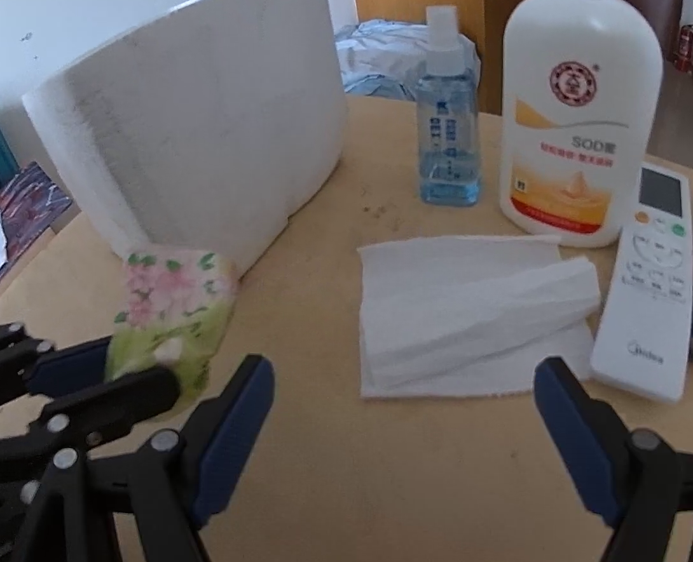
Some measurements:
The photo places the white remote at <654, 281> at a depth of 15.3 cm.
The estimated depth of the pack at <174, 307> from the camera is 14.6 cm.
Pixel <365, 189> sits 28.3 cm from the camera.
The straight-line distance between pixel <374, 171> and the pack at <174, 307> is 20.1 cm.
The blue spray bottle at <449, 141> is farther from the camera than the white lotion pump bottle at <578, 103> by 7.6 cm.
From where the picture was taken, the round wooden table at <435, 510> is about 13.5 cm away.
Between pixel <674, 65> and the unfolded white tissue at <466, 307>, the one that lies farther from the camera is pixel <674, 65>.
